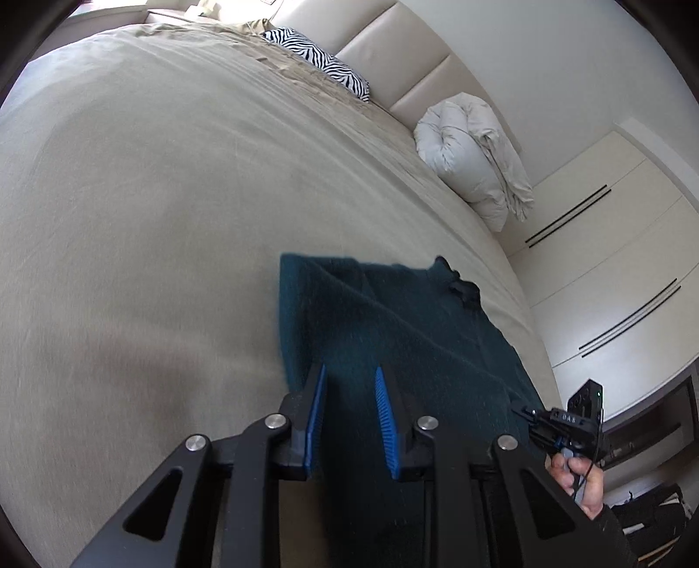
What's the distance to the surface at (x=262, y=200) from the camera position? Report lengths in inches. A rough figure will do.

7 inches, roughly.

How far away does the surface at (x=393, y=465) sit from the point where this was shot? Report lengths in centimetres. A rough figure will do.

Somewhere near 7 centimetres.

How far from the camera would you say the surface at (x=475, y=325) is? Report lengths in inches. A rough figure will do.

Depth: 12 inches.

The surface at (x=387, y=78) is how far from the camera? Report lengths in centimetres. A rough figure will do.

Maybe 106 centimetres.

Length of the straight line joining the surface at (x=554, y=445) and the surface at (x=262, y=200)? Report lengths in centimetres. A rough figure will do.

Estimated: 41 centimetres.

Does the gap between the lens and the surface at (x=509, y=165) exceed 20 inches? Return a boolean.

True

